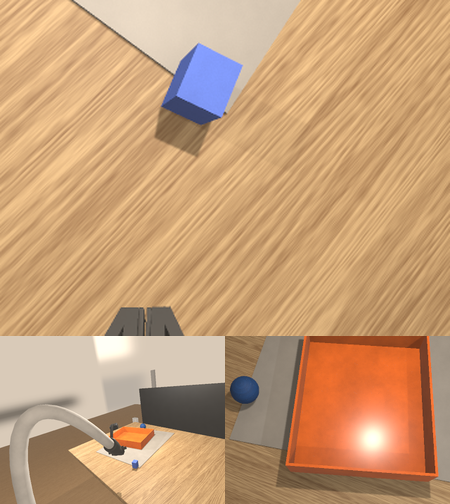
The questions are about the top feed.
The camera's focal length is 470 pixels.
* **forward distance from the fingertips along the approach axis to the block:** 0.137 m
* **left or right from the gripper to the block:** Right
